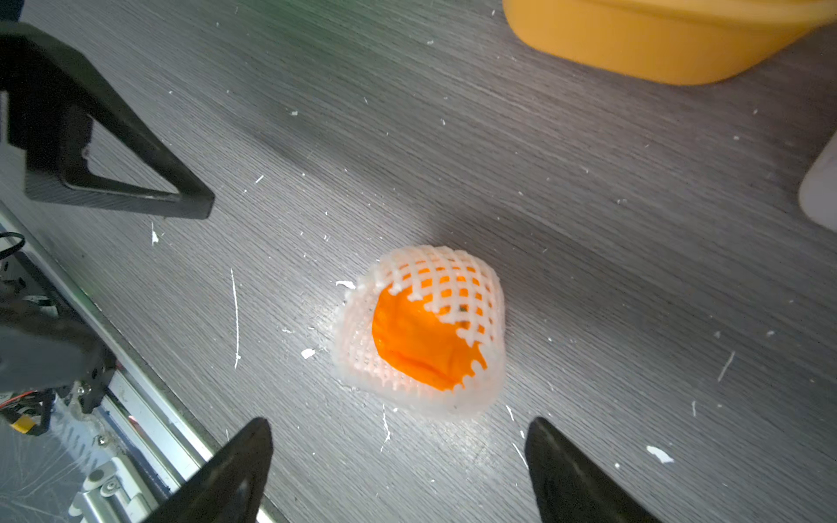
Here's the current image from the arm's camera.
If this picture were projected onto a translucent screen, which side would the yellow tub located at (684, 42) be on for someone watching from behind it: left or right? left
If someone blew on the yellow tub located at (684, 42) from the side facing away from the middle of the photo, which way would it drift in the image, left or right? left
